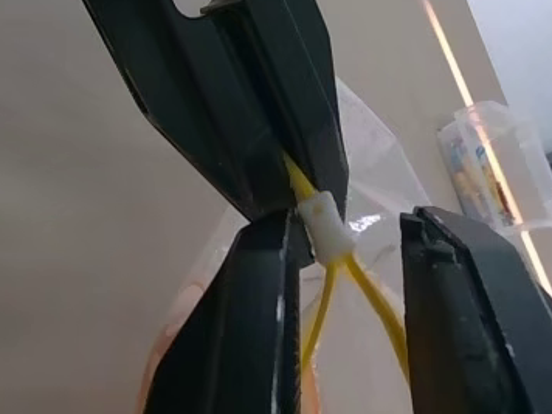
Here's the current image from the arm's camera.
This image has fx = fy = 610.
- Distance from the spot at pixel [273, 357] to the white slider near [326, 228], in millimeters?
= 40
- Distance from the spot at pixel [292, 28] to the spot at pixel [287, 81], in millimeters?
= 9
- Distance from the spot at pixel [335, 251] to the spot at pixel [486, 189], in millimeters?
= 370
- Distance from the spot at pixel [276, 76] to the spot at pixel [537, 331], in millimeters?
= 57
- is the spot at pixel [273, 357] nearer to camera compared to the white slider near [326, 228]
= Yes
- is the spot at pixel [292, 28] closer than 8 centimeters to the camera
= No
